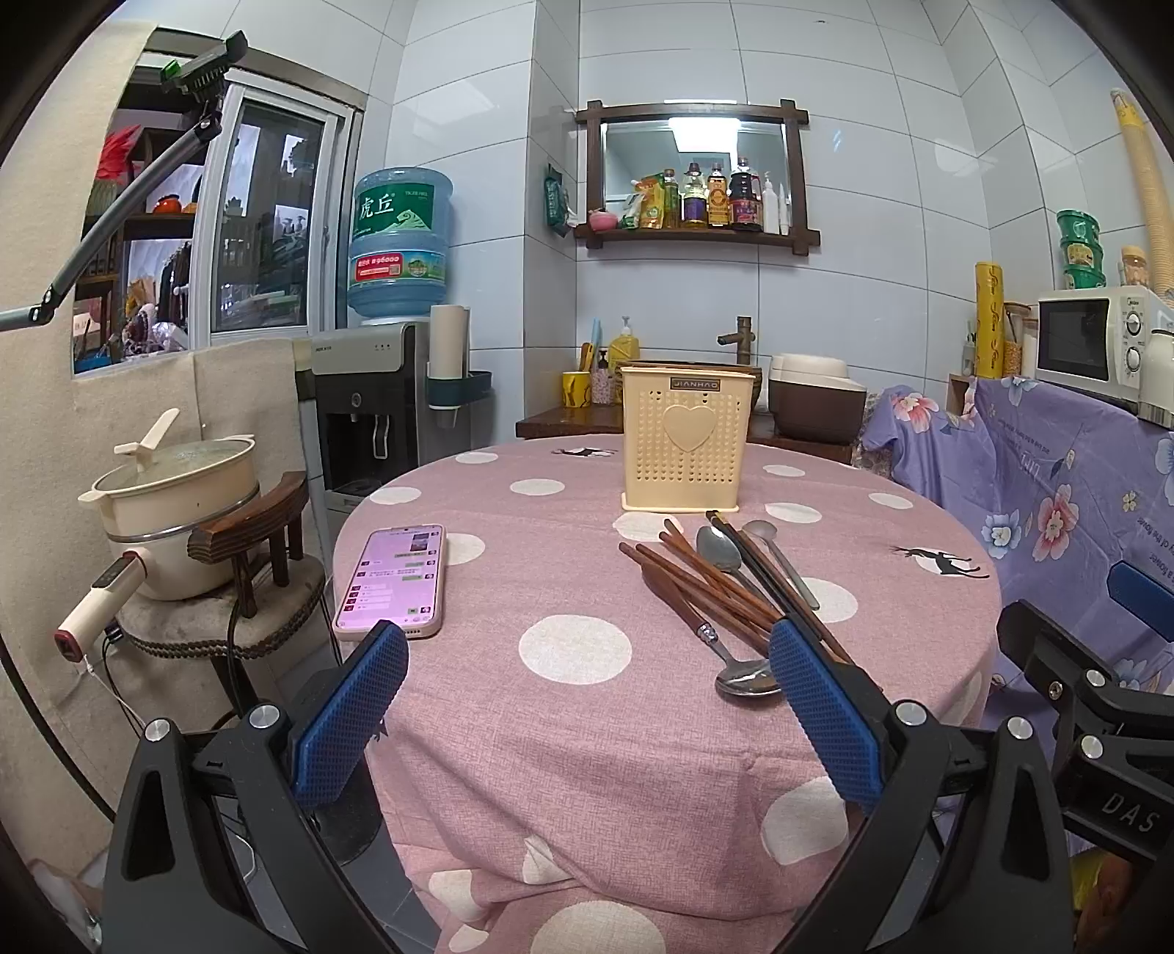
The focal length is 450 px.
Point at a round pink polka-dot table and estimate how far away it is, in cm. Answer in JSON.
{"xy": [571, 734], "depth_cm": 19.8}
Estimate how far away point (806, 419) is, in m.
0.871
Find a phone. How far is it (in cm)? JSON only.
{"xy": [393, 577], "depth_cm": 31.9}
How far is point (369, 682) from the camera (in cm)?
8.4
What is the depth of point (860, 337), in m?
1.173
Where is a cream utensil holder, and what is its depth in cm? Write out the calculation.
Pixel: (687, 447)
Opposite edges: (624, 438), (745, 438)
Span in pixels = 745 - 624 = 121 px
Actual span ≈ 13.3 cm
Depth = focal length * actual span / span in pixels = 450 * 13.3 / 121 = 49.5 cm
